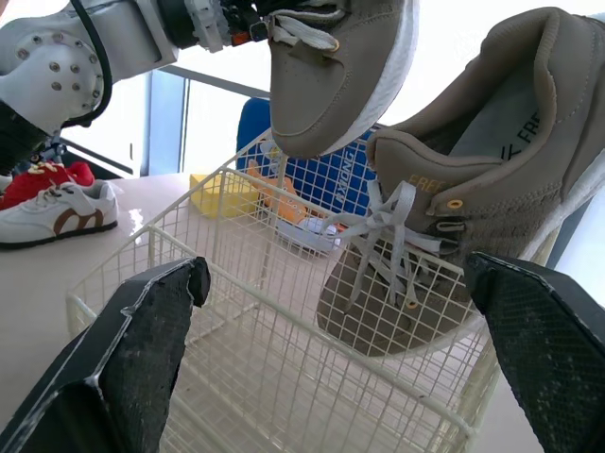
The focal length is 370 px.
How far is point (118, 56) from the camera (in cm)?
24.0
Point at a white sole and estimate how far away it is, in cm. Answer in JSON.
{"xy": [398, 65], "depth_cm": 18.7}
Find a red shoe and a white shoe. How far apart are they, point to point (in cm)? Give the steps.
Red shoe: at (44, 175), depth ~ 53.2 cm
White shoe: at (68, 209), depth ~ 49.0 cm
Difference across the image ~ 8.1 cm
Depth difference = 53.2 - 49.0 = 4.2 cm
Straight-line distance = sqrt(difference across the image**2 + depth difference**2) = sqrt(8.1**2 + 4.2**2) = 9.1 cm
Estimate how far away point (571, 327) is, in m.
0.064
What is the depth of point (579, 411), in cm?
6.3
